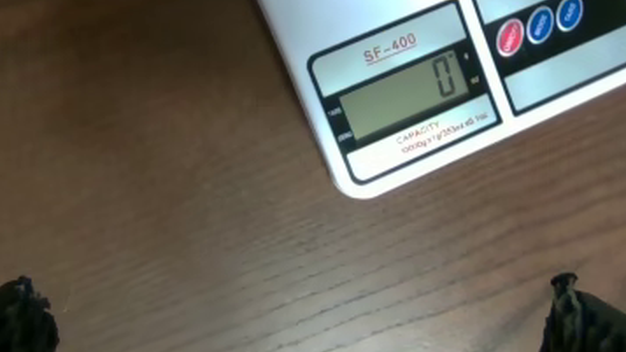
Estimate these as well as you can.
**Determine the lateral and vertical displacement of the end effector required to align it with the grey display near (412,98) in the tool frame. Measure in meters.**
Right by 0.045 m; down by 0.020 m.

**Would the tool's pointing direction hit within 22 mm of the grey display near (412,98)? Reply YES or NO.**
NO.

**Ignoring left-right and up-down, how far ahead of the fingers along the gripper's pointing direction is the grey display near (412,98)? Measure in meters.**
Around 0.139 m.

